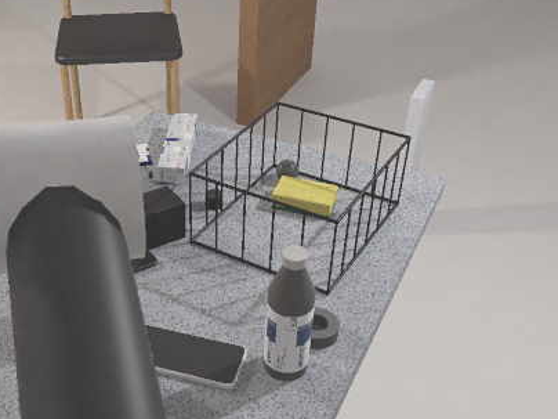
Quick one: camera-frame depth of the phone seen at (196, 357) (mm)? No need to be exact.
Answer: 942
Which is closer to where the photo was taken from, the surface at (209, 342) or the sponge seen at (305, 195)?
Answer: surface at (209, 342)
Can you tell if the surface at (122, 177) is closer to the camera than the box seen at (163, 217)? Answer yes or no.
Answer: yes
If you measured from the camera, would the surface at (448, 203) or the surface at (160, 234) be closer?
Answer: surface at (160, 234)
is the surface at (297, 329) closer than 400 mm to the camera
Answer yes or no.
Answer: no
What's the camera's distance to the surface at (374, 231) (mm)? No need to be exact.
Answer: 1202
